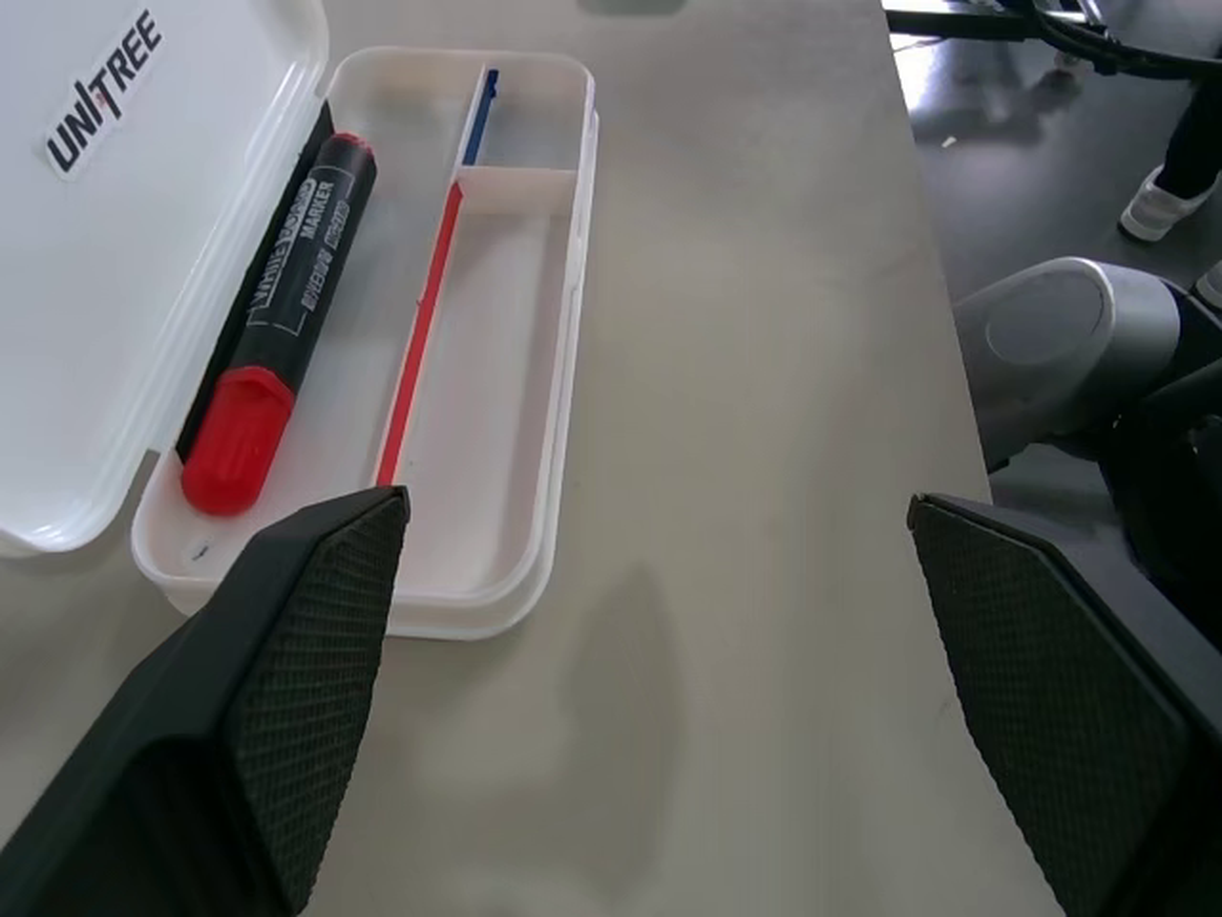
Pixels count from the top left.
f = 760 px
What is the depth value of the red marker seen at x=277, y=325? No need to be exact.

Roughly 18 centimeters

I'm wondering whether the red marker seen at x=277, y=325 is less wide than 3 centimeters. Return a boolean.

True

